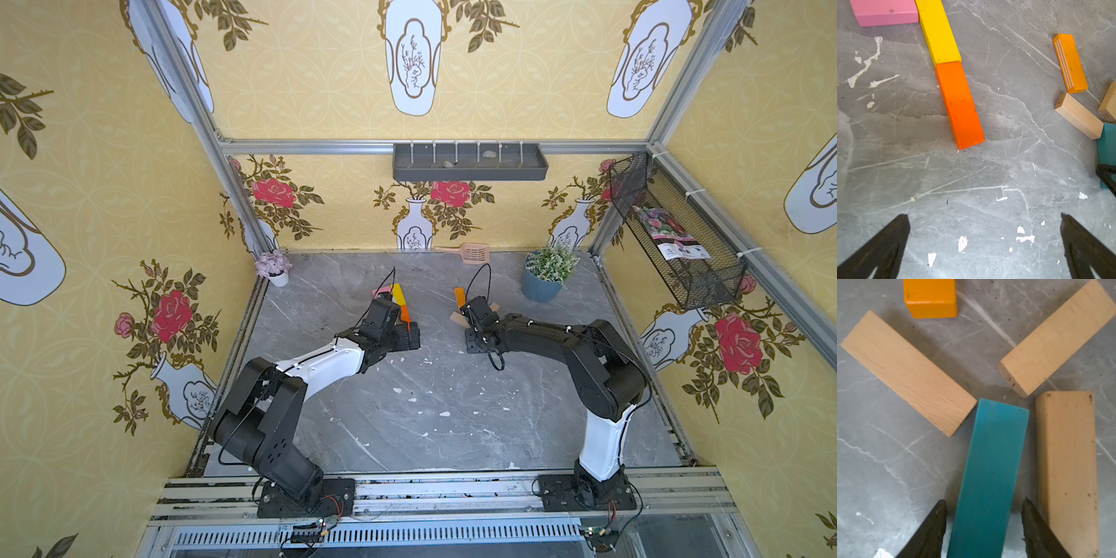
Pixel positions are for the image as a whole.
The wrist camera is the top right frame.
fingertip proximity the pink bar near <885, 11> or the orange bar near <959, 104>: The orange bar
fingertips → the yellow bar near <939, 31>: 185 mm
